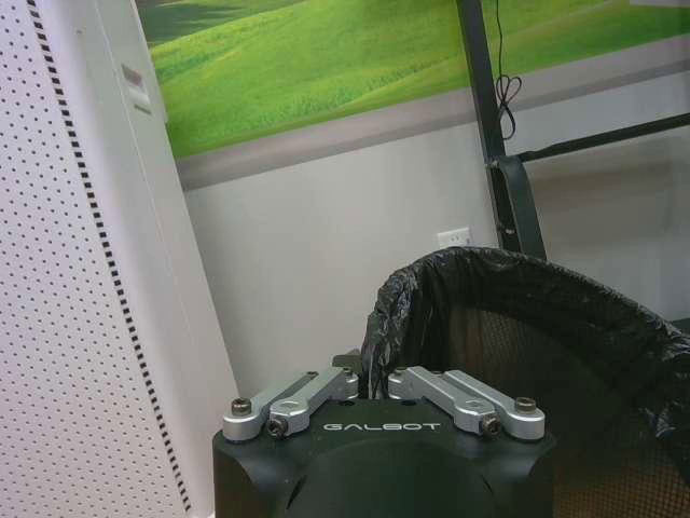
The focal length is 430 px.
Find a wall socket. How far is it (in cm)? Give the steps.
Pixel: (454, 237)
Opposite edges: (438, 240), (470, 236)
Apparent span = √((470 - 438)² + (240 - 236)²) = 32 px
Physical span ≈ 8.5 cm
Distance from the camera = focal length · physical span / apparent span = 430 · 8.5 / 32 = 114.2 cm
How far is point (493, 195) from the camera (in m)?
0.976
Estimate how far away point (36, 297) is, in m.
0.592
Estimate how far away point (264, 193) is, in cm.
109.9
